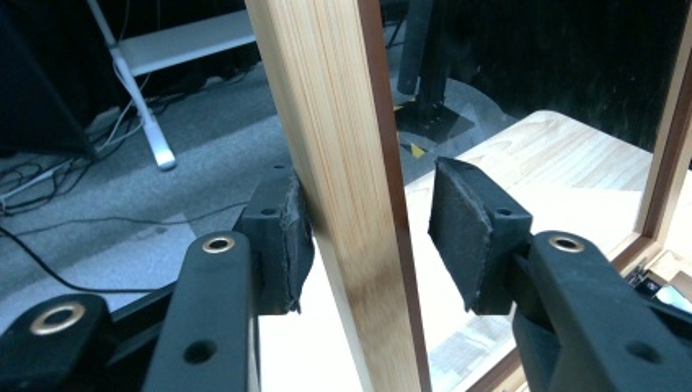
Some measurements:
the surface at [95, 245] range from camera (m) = 1.2
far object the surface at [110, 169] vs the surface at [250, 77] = surface at [250, 77]
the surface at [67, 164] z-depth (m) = 1.5
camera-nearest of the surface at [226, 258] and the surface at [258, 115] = surface at [226, 258]
